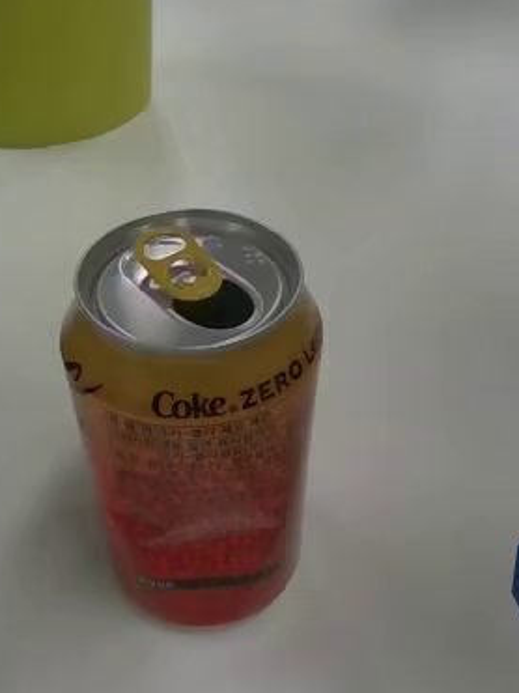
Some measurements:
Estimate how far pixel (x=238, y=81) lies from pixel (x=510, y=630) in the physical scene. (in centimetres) Taking depth into account, pixel (x=510, y=630) and pixel (x=238, y=81) are 44.4 centimetres apart.
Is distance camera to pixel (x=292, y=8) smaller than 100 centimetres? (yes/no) yes
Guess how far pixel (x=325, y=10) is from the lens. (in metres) The z-distance from the camera to pixel (x=325, y=10) is 0.675 metres.
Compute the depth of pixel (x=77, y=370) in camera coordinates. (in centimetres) The range from the camera to pixel (x=77, y=370) is 17.3 centimetres.
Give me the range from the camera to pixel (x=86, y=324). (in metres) The camera is separated from pixel (x=86, y=324) by 0.171 metres.
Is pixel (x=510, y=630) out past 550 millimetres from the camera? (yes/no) no
